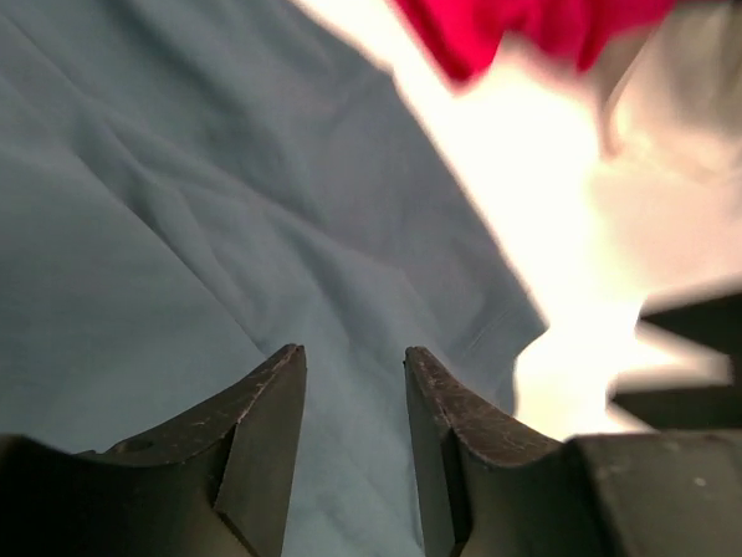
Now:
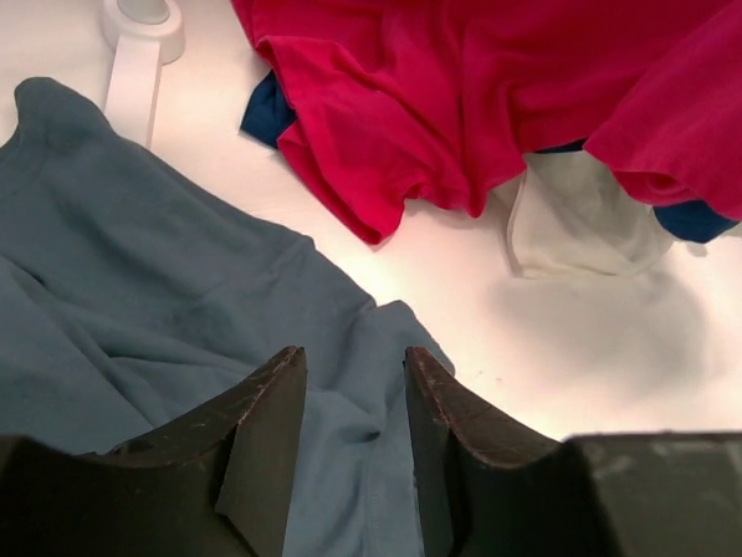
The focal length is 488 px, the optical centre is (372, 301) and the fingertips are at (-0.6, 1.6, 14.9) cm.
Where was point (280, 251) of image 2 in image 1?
[352, 75]
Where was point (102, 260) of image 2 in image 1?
[131, 45]
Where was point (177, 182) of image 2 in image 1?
out of view
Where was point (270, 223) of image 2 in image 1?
[345, 33]
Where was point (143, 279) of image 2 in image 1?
[173, 75]
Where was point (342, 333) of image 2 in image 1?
[411, 196]
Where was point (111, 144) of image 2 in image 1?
out of view
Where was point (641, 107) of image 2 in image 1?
out of view
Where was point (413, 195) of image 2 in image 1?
[515, 27]
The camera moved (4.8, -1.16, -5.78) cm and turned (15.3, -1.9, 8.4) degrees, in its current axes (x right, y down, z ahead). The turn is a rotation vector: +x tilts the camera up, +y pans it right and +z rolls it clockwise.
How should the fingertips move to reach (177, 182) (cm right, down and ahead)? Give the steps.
Same point in image 1: out of view, so can't triangulate
Depth by eye ~ 31.6 cm
Right of the camera ~ -12.8 cm
Down from the camera ~ -7.8 cm
From the fingertips = (right, down, depth) - fingertips = (-12.8, -7.8, 31.6) - (-0.6, 1.6, 14.9) = (-12.2, -9.4, 16.7) cm
Between the fingers? no
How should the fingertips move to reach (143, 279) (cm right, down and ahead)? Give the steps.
Same point in image 1: (173, 75)
Lens distortion: small
With the camera's turn undone = (173, 75) rotated by (-15.3, 1.9, -8.4) degrees = (186, 247)
Disparity in x = 186 - 143 = 43 px
Pixels from centre = 186 - 372 = -186 px
Depth = (focal length * move right - pixels from centre * move ahead) / disparity = (488 * 4.8 - (-186) * (-5.78)) / 43 = (2342.4 - 1075.08) / 43 = 1267.32 / 43 = 29.5 cm
Right of the camera ~ -14.0 cm
Down from the camera ~ -1.4 cm
From the fingertips = (right, down, depth) - fingertips = (-14.0, -1.4, 29.5) - (-0.6, 1.6, 14.9) = (-13.4, -3.0, 14.6) cm
Between the fingers? no
